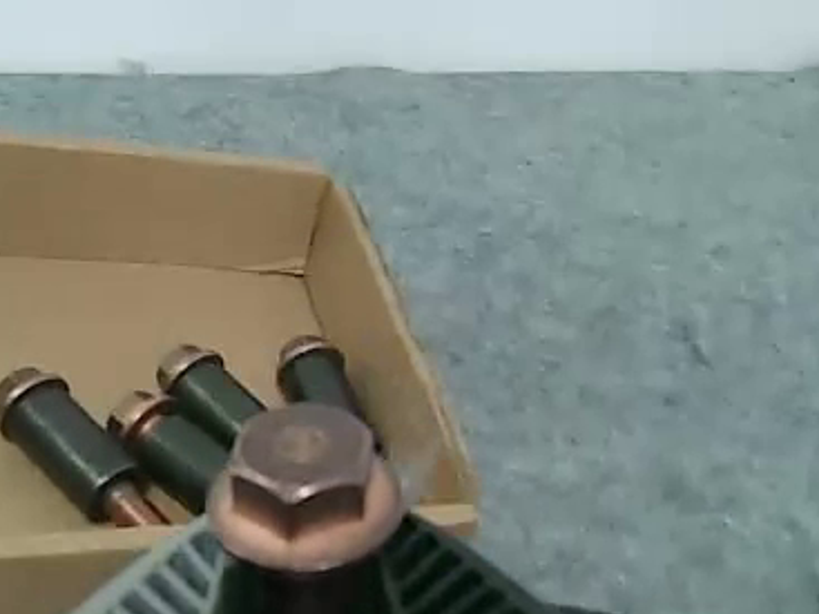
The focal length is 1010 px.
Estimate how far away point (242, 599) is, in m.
0.111
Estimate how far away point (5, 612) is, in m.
0.258
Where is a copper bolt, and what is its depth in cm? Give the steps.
Location: (304, 501)
Edge pixels: (210, 520), (384, 462)
Apparent size = √((384 - 210)² + (520 - 462)²) = 183 px
True size ≈ 2.1 cm
Distance from the camera = focal length × true size / apparent size = 1010 × 2.1 / 183 = 11.6 cm
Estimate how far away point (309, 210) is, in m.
0.421
